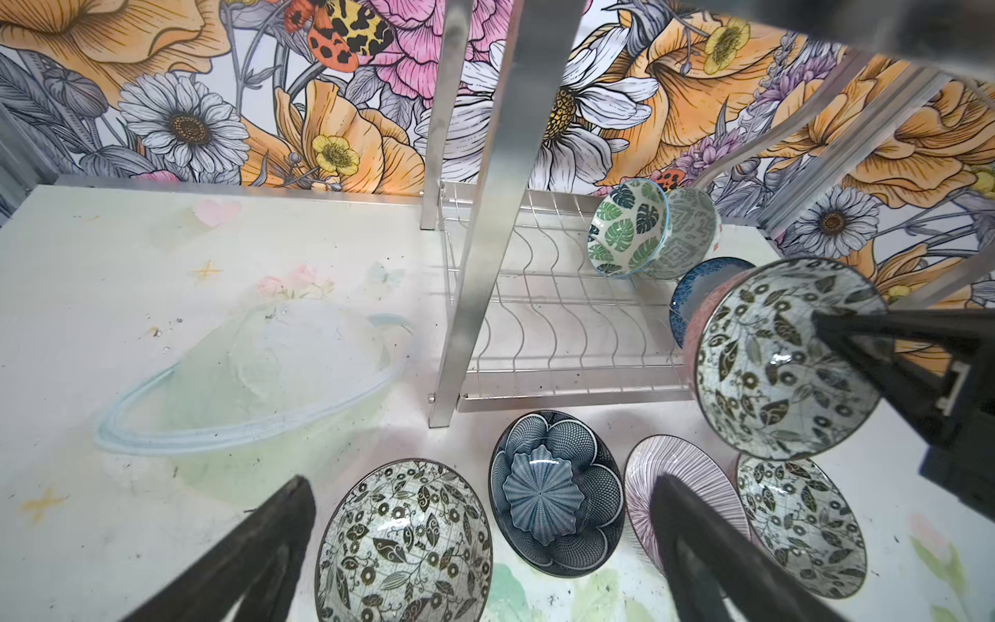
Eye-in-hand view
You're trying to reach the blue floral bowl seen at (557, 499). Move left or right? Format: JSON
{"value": "right"}
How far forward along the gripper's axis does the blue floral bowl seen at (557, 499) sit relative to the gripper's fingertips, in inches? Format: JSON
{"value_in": 5.8}
